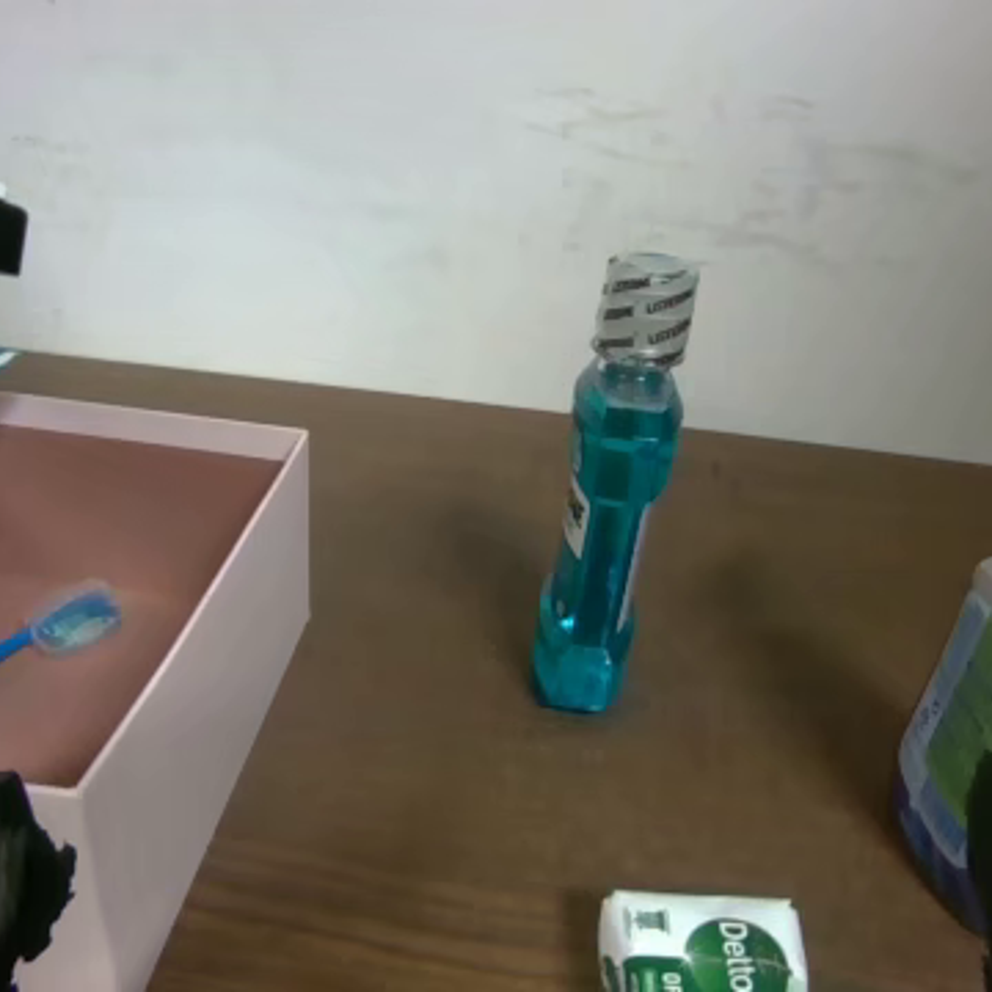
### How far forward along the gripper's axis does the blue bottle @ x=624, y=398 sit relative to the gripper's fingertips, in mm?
The blue bottle @ x=624, y=398: 214 millimetres.

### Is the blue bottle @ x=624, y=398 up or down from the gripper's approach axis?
Go down.

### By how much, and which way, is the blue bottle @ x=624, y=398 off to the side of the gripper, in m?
About 0.051 metres to the right.

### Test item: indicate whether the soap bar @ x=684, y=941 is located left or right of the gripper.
Should be right.

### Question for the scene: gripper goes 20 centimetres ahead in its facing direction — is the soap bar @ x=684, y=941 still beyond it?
No.

